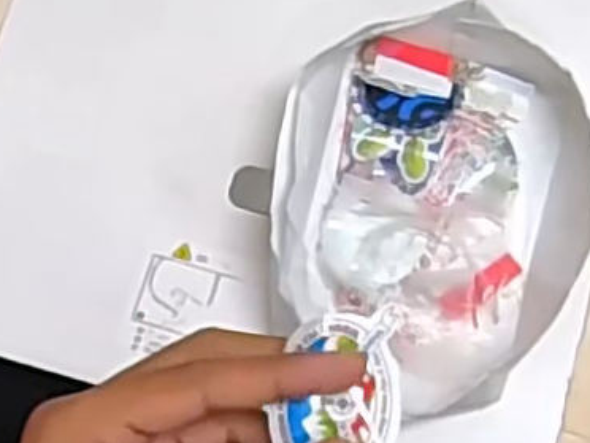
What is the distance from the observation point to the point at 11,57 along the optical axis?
1.920 feet

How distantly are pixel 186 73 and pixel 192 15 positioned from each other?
0.03 metres

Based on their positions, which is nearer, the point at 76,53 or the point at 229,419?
the point at 229,419

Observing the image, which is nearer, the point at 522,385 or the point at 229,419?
the point at 229,419

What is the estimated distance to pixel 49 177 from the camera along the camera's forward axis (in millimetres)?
572

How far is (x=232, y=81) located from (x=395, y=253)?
0.425ft

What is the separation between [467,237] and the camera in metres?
0.55

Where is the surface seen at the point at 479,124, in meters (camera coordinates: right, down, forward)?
(0.099, -0.052, 0.564)

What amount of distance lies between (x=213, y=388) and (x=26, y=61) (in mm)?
325

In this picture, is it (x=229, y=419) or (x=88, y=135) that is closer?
(x=229, y=419)

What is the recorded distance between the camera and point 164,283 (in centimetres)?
55.9

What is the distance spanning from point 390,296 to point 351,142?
0.08 metres

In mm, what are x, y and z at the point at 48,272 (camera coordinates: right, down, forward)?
(-130, 27, 564)

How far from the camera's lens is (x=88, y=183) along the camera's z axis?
0.57 metres

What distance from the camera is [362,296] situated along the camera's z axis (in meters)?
0.54

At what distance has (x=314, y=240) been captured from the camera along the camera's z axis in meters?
0.55

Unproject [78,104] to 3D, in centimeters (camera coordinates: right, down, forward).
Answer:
(-11.8, -6.4, 57.7)

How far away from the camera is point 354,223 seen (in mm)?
544

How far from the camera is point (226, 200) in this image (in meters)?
0.57

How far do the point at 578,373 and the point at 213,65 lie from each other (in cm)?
25.2
